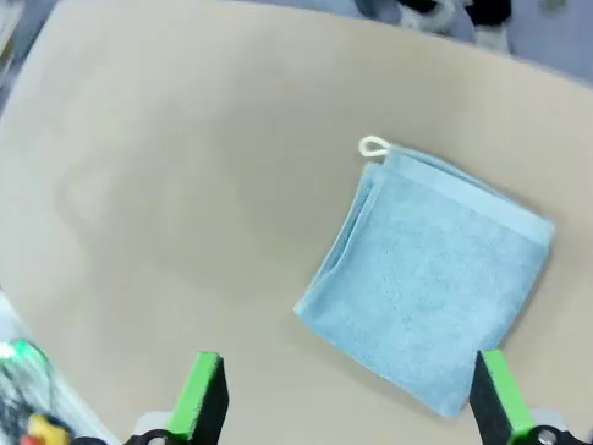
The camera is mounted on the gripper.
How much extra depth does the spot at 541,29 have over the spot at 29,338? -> 0.30 m
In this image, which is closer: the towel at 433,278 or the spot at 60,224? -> The towel at 433,278
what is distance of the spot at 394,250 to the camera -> 0.37 m
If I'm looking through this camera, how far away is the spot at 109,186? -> 0.60 m
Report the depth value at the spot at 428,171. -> 0.37 m
